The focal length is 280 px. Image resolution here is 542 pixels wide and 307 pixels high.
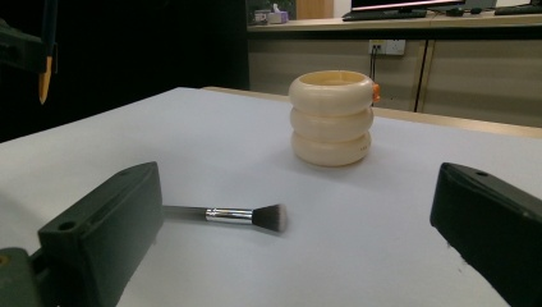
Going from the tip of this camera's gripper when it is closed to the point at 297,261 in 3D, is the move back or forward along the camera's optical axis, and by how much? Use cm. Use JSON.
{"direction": "forward", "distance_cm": 10.7}

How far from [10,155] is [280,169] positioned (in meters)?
0.446

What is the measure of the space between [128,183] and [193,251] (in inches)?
7.21

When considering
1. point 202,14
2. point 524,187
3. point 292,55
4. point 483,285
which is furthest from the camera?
point 292,55

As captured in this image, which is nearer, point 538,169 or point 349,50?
point 538,169

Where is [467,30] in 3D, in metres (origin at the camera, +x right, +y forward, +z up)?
(0.668, 0.936, 0.416)

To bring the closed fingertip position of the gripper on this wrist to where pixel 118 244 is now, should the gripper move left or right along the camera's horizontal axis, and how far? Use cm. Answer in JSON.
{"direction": "left", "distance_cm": 4.5}

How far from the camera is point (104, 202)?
2.53 inches

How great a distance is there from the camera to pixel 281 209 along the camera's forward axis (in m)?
0.249

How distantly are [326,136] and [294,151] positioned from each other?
0.061 meters

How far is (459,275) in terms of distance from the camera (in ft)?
0.646

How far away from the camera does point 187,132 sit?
0.473 m

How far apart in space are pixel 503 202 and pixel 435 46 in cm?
152.6

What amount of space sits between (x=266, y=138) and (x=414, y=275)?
10.91 inches

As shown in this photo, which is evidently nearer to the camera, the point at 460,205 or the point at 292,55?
the point at 460,205

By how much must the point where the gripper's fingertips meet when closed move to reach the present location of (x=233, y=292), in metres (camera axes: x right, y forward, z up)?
(-0.036, 0.087, -0.094)

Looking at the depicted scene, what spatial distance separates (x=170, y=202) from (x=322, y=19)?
1.483 m

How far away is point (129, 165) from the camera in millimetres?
383

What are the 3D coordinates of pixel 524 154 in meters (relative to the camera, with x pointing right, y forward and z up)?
(0.307, 0.333, -0.002)

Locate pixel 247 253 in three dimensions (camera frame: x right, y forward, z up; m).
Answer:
(-0.019, 0.230, -0.084)

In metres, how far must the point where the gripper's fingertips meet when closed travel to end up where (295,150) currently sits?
0.250

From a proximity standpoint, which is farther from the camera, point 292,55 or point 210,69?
point 292,55

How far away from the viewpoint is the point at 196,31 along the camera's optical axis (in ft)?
3.824

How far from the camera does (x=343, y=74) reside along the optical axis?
0.363 m

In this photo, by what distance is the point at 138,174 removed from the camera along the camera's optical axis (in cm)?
7.8

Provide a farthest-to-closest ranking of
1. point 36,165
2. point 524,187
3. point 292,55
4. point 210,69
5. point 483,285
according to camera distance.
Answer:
point 292,55
point 210,69
point 36,165
point 524,187
point 483,285

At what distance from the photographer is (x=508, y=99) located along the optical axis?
1.233m
